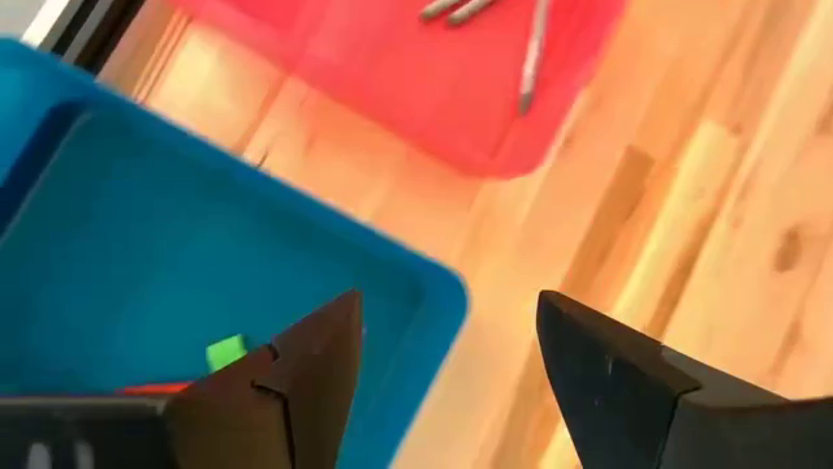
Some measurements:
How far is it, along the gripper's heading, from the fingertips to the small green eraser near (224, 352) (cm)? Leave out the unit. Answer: 12
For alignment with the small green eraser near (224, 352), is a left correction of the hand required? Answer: Yes
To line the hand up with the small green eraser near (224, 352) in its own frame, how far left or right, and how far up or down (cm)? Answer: left by 13, down by 10
